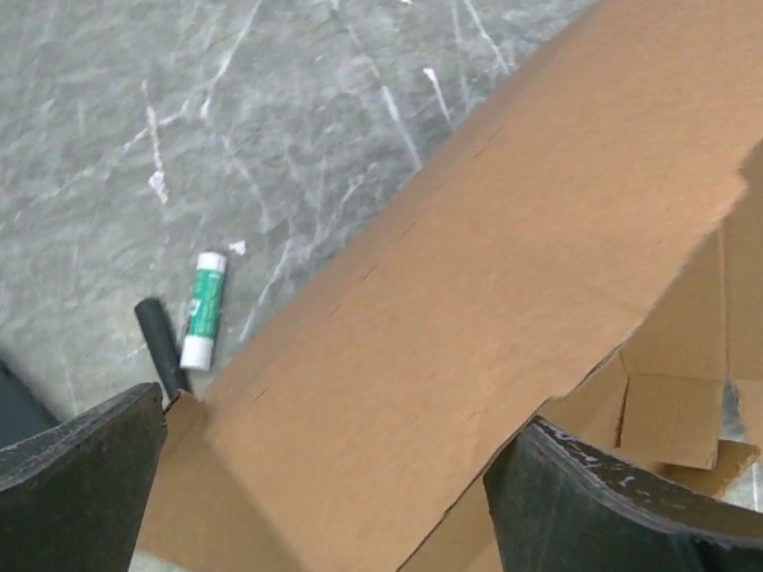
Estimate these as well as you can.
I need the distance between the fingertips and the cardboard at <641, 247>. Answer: 8.2cm
